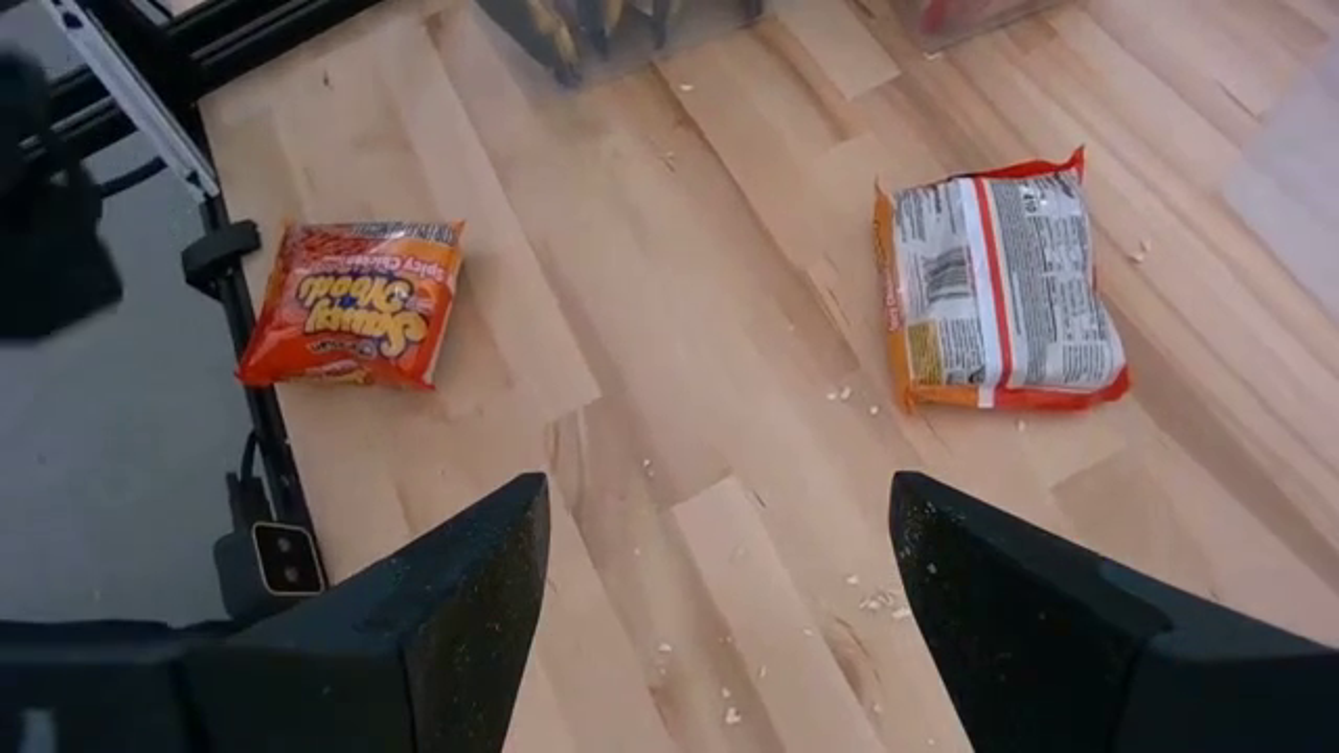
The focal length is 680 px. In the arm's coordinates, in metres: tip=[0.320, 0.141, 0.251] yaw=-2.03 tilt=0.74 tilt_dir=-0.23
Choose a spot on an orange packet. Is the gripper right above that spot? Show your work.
Orange packet: pixel (352, 304)
Where the gripper would land: (788, 590)
Gap right in the image ≈ -0.248 m
Gap up in the image ≈ 0.163 m
Image right, in the arm's axes = (cos(yaw), sin(yaw)) = (cos(-2.03), sin(-2.03)) = (-0.443, -0.896)
Image up, in the arm's axes = (-sin(yaw), cos(yaw)) = (0.896, -0.443)
Move = gap right × image right + gap up × image up = -0.248 × (-0.443, -0.896) + 0.163 × (0.896, -0.443) = (0.256, 0.150) m
Target = tip + move = (0.320, 0.141) + (0.256, 0.150) = (0.576, 0.291) m
Length of the move = √(0.256² + 0.150²) = 0.297 m
Lined up (within 0.02 m)? 0.297 ≥ 0.02, so no
